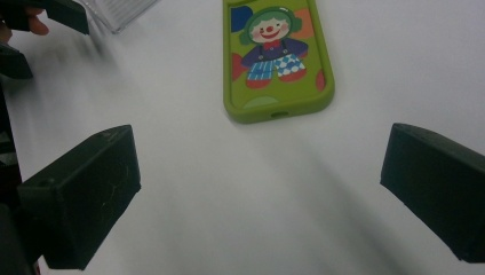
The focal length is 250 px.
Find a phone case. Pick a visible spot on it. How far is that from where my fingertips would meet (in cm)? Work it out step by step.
Where the fingertips would meet: at (261, 151), depth ≈ 11.2 cm
Phone case: at (278, 76), depth ≈ 17.2 cm
Forward = object depth - fingertip depth = 17.2 - 11.2 = 6.0 cm
Right of the fingertips ≈ 1.6 cm
Down from the fingertips ≈ -4.9 cm
Straight-line distance = √(forward² + right² + down²) = √(6.0² + 1.6² + (-4.9)²) = 7.9 cm
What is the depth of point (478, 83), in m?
0.143
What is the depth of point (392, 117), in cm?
14.9
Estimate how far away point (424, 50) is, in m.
0.160
